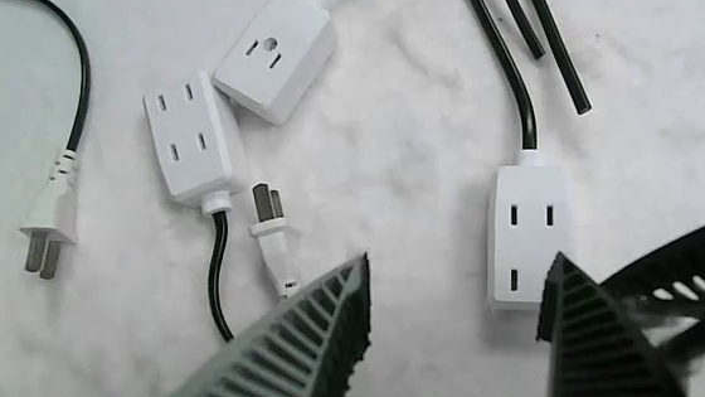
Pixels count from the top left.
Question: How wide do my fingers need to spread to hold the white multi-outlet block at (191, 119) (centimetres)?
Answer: 2.8 centimetres.

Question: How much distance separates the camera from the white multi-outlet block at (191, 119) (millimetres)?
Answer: 201 millimetres.

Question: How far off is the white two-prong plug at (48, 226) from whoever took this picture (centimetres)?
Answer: 20.2 centimetres.

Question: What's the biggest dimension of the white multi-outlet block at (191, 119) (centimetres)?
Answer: 4.8 centimetres.

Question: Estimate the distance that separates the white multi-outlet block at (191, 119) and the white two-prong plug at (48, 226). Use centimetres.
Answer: 6.3 centimetres.

